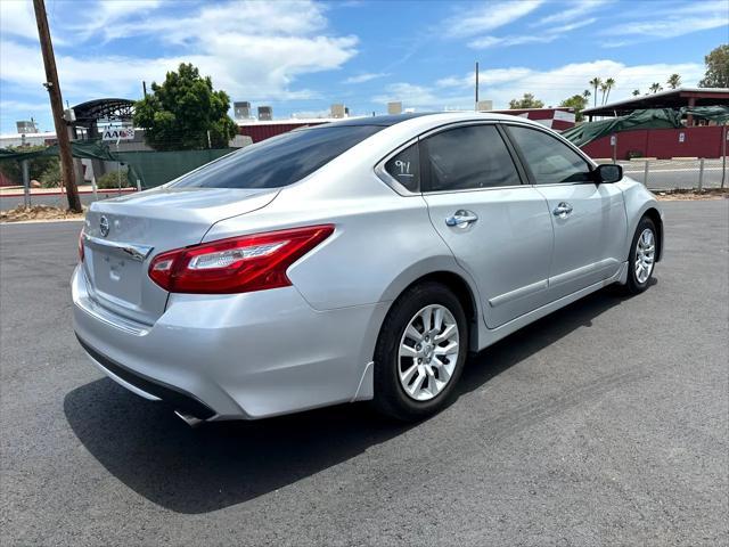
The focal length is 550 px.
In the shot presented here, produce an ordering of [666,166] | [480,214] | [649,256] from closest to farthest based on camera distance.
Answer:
[480,214]
[649,256]
[666,166]

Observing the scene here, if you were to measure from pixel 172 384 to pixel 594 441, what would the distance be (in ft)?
6.81

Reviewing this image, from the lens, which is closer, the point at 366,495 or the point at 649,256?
the point at 366,495

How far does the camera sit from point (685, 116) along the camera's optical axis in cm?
1593

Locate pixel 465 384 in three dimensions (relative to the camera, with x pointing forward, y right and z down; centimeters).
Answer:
(351, 64, 71)

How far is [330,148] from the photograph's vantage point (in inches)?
122

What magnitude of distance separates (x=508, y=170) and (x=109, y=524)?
9.91 ft

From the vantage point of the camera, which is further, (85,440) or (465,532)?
(85,440)

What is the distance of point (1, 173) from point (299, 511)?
4676 cm

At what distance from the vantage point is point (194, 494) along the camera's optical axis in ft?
8.20

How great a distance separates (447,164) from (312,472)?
1877 mm

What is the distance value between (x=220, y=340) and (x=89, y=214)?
140cm

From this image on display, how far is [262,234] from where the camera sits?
7.65 feet

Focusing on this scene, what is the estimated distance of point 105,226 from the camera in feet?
9.16

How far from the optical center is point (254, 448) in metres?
2.86

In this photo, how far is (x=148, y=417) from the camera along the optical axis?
10.6ft

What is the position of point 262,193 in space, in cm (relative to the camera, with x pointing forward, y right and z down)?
(262, -49, -38)

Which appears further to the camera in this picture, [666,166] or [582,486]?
[666,166]

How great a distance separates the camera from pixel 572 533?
2.16 meters

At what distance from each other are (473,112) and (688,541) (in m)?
2.72

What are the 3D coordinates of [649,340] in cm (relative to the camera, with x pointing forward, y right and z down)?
(416, 217, 51)

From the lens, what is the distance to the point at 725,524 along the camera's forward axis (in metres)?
2.19

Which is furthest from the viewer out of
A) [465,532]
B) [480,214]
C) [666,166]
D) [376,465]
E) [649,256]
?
[666,166]
